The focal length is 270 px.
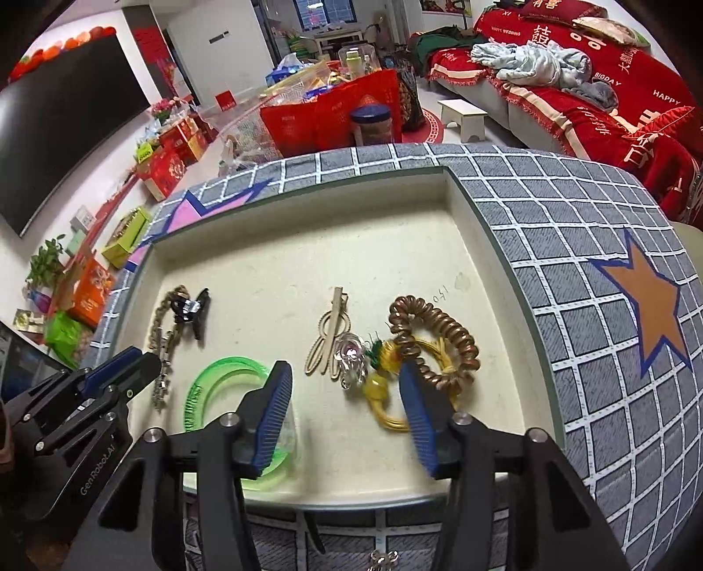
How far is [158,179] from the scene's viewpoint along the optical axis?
1.535 metres

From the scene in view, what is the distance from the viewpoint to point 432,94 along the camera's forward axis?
1798 mm

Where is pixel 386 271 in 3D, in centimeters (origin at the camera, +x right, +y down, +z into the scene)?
(2.9, -1.9, 18.2)

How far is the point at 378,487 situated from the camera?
0.370ft

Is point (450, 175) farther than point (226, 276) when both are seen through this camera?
No

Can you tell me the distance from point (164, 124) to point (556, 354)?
285.7 centimetres

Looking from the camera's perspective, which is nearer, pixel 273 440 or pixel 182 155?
pixel 273 440

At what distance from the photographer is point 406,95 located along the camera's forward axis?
586mm

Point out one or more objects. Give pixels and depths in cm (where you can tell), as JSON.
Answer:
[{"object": "green bangle", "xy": [220, 387]}, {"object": "orange star", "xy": [650, 307]}, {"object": "beige hair pin", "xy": [330, 330], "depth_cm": 16.2}, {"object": "yellow hair tie", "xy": [382, 387]}, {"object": "clear crystal ornament", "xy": [352, 358]}, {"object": "brown spiral hair tie", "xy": [435, 338]}]

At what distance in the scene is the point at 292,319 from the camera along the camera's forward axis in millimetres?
176

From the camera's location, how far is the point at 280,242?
0.218 metres

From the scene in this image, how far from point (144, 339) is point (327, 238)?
190 millimetres

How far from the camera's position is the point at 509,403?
121mm

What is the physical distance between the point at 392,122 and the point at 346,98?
11.9 centimetres

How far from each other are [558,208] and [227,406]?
0.319 metres

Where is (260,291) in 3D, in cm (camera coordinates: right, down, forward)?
(-6.2, -0.7, 19.5)

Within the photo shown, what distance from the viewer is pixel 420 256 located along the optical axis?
18.4 centimetres

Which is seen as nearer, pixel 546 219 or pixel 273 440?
pixel 273 440
